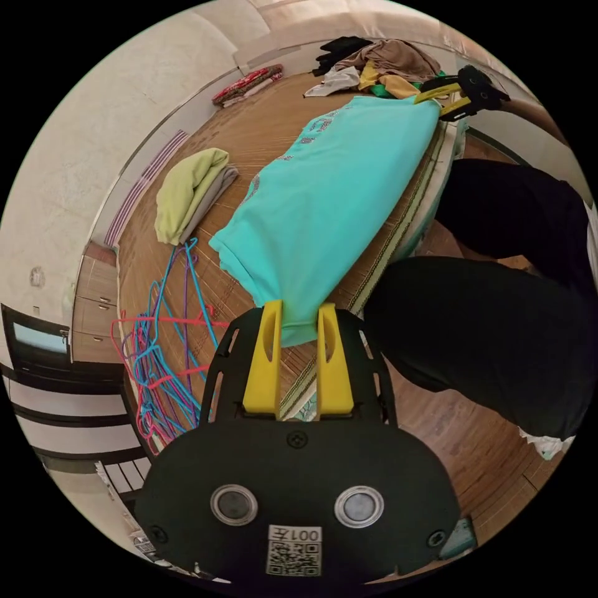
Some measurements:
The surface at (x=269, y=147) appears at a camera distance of 34 cm.
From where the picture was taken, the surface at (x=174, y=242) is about 34 cm away.
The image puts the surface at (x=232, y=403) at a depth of 6 cm.
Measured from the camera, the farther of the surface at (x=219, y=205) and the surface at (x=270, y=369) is the surface at (x=219, y=205).
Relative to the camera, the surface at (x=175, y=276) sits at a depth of 37 cm.
